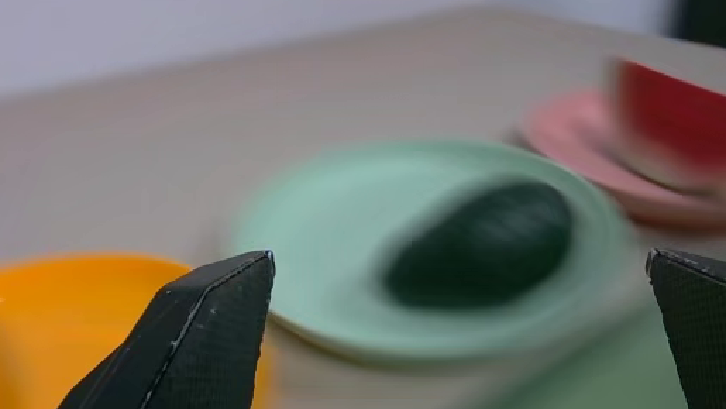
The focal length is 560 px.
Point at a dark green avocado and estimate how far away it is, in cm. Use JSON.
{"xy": [503, 240], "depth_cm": 23.8}
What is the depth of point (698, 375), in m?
0.086
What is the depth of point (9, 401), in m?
0.210
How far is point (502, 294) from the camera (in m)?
0.243
